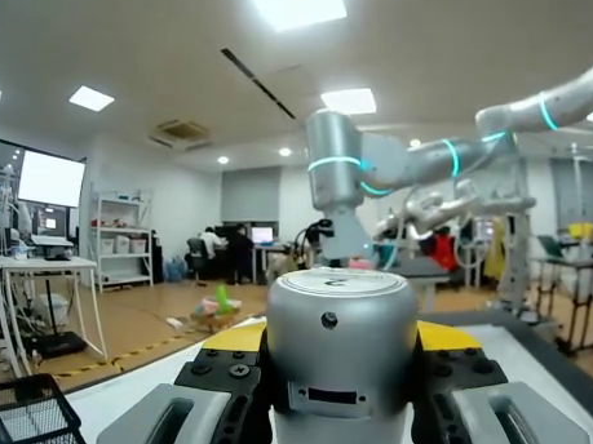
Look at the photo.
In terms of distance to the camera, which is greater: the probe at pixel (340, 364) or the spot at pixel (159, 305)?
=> spot at pixel (159, 305)
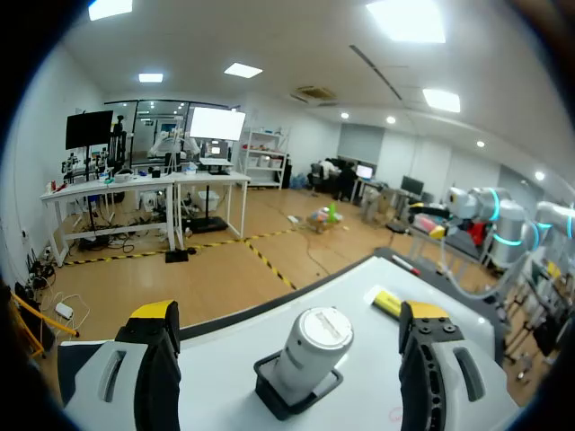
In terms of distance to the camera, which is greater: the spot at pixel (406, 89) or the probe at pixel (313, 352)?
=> spot at pixel (406, 89)
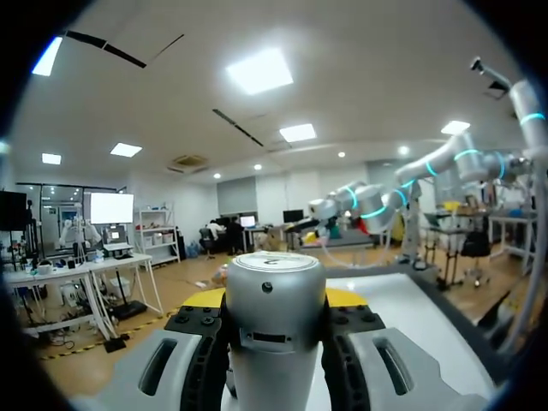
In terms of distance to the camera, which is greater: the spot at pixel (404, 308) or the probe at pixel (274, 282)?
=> spot at pixel (404, 308)
